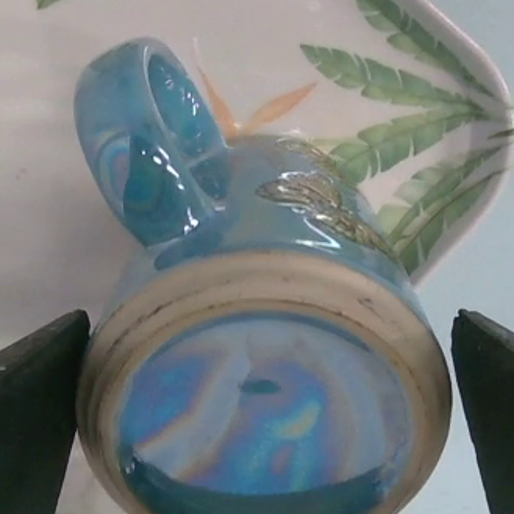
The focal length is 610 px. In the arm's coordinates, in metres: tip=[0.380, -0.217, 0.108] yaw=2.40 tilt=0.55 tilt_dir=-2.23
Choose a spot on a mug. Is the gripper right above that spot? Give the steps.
Mug: pixel (266, 392)
Where the gripper would land: (272, 325)
Gap right in the picture ~ 0.001 m
Gap up in the picture ~ 0.000 m
Picture right, in the arm's axes = (cos(yaw), sin(yaw)) = (cos(2.40), sin(2.40)) = (-0.737, 0.675)
Picture up, in the arm's axes = (-sin(yaw), cos(yaw)) = (-0.675, -0.737)
Move = gap right * picture right + gap up * picture up = 0.001 * (-0.737, 0.675) + 0.000 * (-0.675, -0.737) = (-0.001, 0.001) m
Goal = tip + move = (0.380, -0.217) + (-0.001, 0.001) = (0.379, -0.216) m
Length of the move = sqrt((-0.001)**2 + 0.001**2) = 0.001 m
Lined up (within 0.02 m)? 0.001 < 0.02, so yes
